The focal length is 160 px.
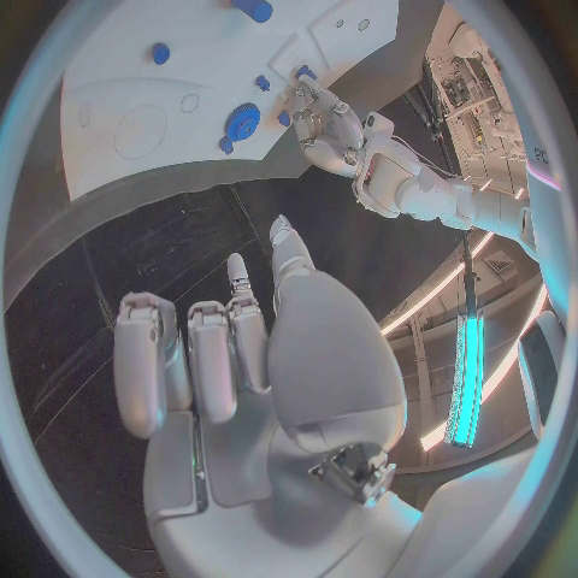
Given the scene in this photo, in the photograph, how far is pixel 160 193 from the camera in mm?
224

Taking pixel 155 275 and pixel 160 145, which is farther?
pixel 155 275

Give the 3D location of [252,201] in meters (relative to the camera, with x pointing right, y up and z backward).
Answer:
(-0.189, 0.423, -0.916)

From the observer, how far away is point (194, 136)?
0.18 m

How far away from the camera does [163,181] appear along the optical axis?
205 millimetres

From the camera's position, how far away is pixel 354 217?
3.202 ft

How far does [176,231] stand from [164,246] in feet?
0.26

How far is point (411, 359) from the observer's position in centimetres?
214.8

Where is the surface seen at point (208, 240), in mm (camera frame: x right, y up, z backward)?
(-375, 197, -751)

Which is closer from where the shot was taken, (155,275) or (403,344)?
(155,275)

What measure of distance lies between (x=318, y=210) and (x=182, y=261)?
2.726 ft

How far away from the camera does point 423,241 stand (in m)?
0.95

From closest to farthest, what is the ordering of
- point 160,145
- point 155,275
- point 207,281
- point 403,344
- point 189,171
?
point 160,145, point 189,171, point 155,275, point 207,281, point 403,344

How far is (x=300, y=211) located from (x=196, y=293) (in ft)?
2.40

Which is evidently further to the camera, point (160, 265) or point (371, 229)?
point (371, 229)

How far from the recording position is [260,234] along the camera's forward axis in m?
0.94

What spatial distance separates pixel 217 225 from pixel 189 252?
0.601 feet

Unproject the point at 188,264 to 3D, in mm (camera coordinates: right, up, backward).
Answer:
(-453, 95, -693)

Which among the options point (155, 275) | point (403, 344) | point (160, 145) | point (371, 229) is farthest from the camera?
point (403, 344)

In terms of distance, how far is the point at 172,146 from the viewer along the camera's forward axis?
0.16 metres

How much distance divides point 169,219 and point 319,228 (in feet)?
2.88

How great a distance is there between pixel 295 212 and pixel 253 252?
14.02 inches

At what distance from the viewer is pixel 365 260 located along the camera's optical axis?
1.06 metres
